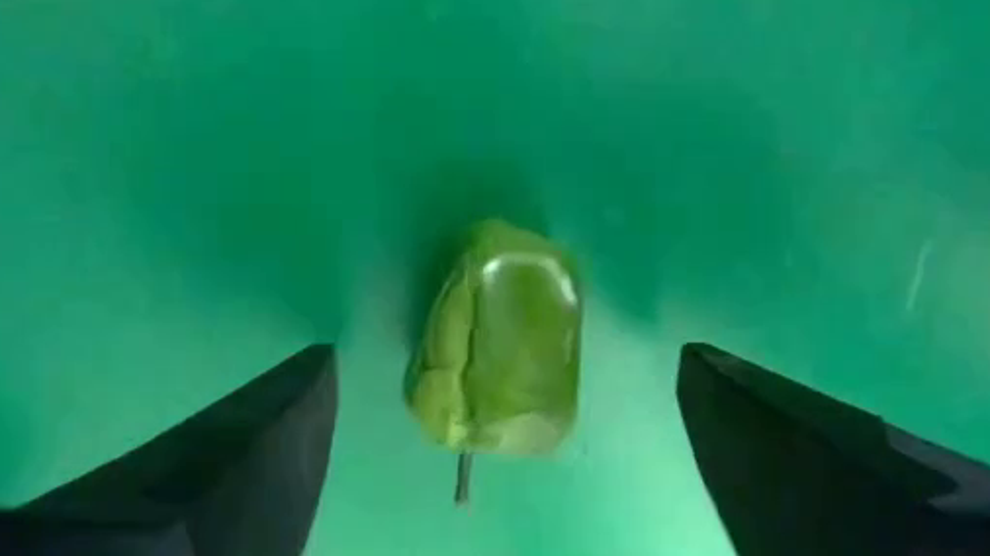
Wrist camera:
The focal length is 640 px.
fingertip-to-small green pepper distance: 1.4 cm
